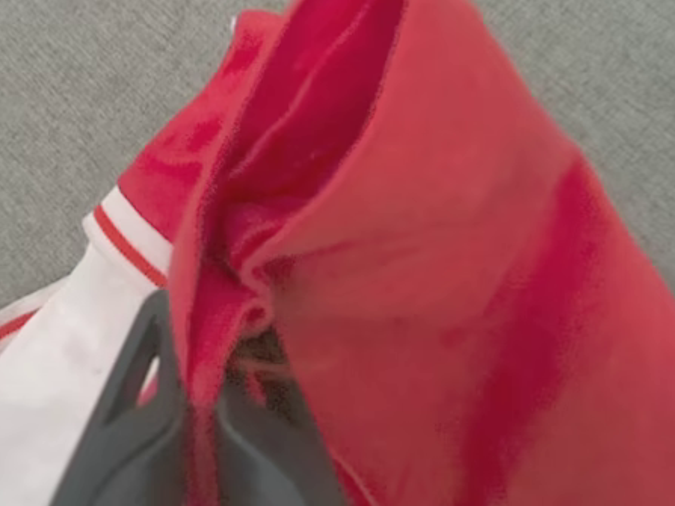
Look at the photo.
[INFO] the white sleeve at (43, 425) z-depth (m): 0.179
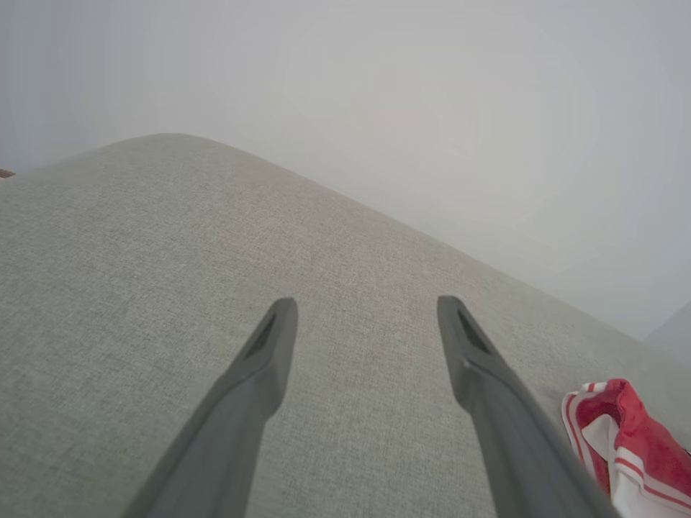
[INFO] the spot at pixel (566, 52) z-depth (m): 0.394
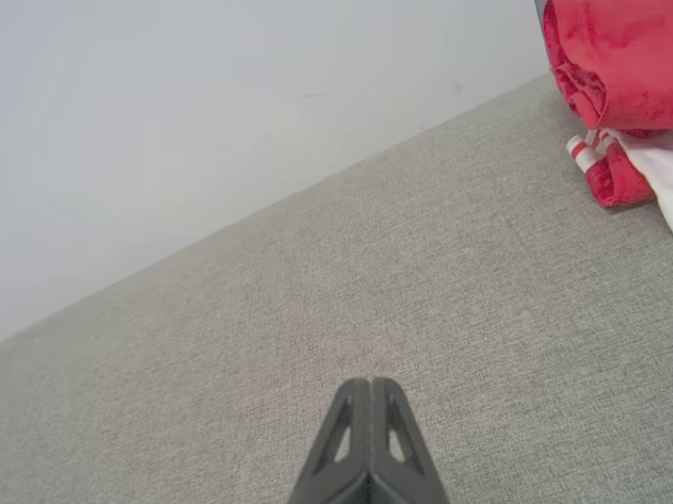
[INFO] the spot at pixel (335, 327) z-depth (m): 0.255
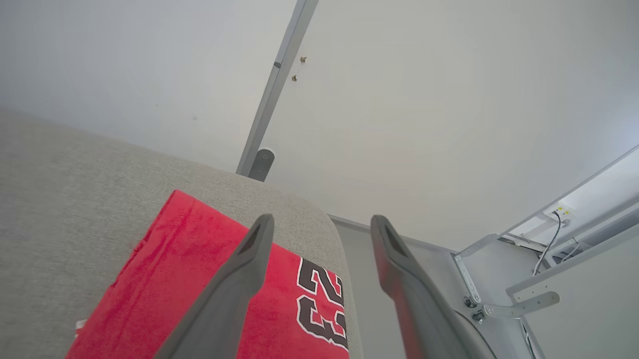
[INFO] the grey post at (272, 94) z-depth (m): 0.479
